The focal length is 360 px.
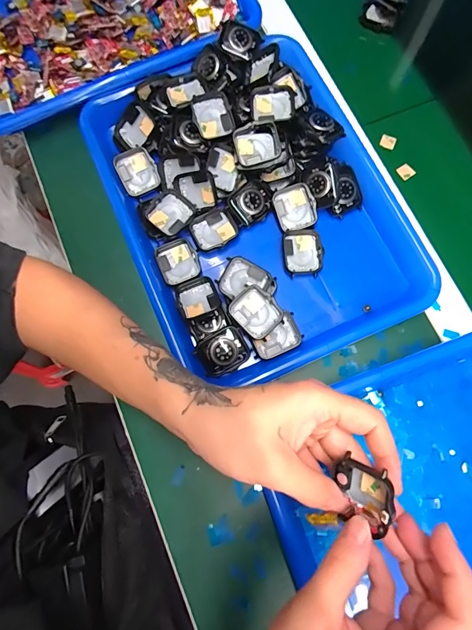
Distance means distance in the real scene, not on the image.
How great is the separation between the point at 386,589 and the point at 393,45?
93.4cm

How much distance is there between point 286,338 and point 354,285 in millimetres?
86

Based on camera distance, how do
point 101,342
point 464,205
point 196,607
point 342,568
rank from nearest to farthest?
point 342,568 → point 101,342 → point 196,607 → point 464,205

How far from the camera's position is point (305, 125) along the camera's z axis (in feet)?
1.159

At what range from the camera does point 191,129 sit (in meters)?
0.355

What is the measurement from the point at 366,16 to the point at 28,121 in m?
0.407

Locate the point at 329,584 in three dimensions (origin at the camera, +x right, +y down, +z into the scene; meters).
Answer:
(0.052, 0.149, 0.202)

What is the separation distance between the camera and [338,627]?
0.188 m

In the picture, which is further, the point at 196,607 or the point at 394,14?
the point at 394,14

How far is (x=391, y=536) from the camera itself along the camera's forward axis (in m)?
0.229

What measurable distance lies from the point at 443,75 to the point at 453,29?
125mm

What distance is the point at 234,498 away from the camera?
314mm

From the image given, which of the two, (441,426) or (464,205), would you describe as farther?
(464,205)

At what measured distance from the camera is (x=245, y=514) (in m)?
0.310

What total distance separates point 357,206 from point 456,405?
0.207m

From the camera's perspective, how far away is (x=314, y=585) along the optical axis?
0.203 metres

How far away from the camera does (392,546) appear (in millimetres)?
228

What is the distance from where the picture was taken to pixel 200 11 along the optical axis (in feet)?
1.306

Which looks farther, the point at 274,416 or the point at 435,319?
the point at 435,319

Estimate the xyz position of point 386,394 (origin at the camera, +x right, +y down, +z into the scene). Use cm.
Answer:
(13.5, 7.1, 32.5)

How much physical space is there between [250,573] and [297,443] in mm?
158

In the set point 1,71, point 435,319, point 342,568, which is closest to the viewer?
point 342,568

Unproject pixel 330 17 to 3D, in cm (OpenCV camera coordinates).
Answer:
(18.9, -59.5, 72.7)
